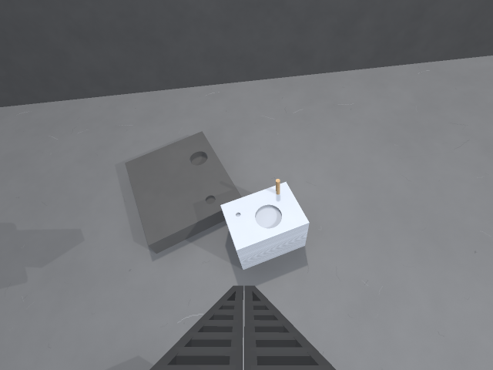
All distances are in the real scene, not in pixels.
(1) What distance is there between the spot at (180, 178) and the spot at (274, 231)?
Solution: 164 millimetres
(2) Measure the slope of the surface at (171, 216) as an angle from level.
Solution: 0 degrees
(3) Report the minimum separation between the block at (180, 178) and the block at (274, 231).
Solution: 14 millimetres
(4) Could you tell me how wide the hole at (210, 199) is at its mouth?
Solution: 13 millimetres
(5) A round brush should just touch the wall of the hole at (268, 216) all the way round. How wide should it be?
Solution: 28 millimetres
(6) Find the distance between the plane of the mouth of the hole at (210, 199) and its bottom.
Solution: 4 millimetres
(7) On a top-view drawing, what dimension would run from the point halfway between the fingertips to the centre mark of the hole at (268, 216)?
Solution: 106 millimetres
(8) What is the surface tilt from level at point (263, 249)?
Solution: 90 degrees
